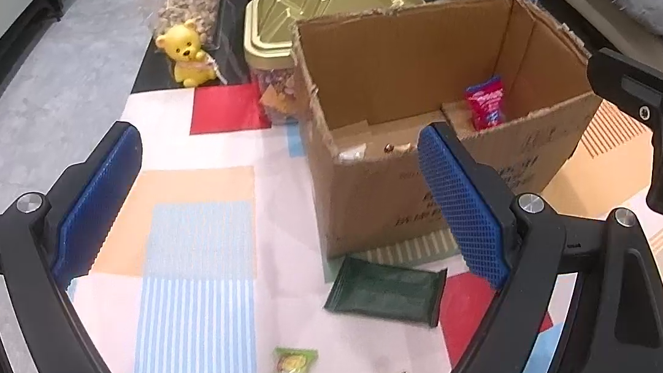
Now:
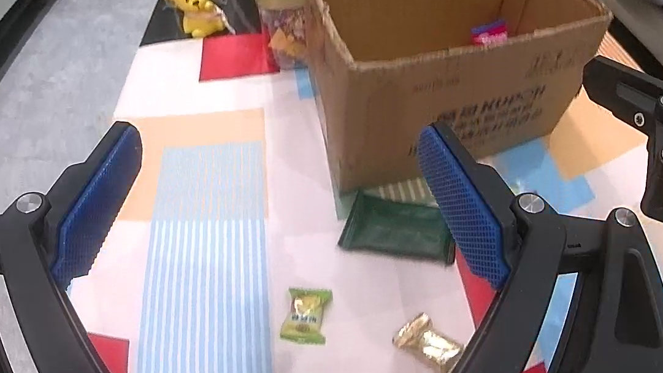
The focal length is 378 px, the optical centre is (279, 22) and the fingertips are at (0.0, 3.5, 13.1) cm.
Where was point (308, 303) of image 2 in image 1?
[294, 363]
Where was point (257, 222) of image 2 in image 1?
[246, 282]
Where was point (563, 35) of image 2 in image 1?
[558, 112]
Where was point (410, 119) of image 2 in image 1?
[397, 199]
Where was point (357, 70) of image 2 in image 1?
[342, 164]
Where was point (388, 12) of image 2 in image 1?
[380, 74]
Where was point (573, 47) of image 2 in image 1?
[568, 121]
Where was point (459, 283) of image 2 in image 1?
[442, 344]
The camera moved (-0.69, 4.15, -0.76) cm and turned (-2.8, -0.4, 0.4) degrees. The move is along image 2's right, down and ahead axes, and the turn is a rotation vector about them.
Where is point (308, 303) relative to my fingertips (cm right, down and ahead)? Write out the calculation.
In image 1: (294, 363)
Lens distortion: too large to triangulate
Estimated depth: about 20.8 cm
Right of the camera: about 2.0 cm
Down from the camera: about 19.5 cm
From the fingertips = (right, down, depth) - fingertips = (2.0, 19.5, 20.8) - (0.0, 3.5, 13.1) = (2.0, 16.0, 7.7) cm
Between the fingers? no
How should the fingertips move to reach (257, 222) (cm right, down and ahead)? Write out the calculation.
In image 1: (246, 282)
Lens distortion: too large to triangulate
Estimated depth: about 28.2 cm
Right of the camera: about -1.8 cm
Down from the camera: about 16.6 cm
From the fingertips = (right, down, depth) - fingertips = (-1.8, 16.6, 28.2) - (0.0, 3.5, 13.1) = (-1.8, 13.1, 15.1) cm
Between the fingers? no
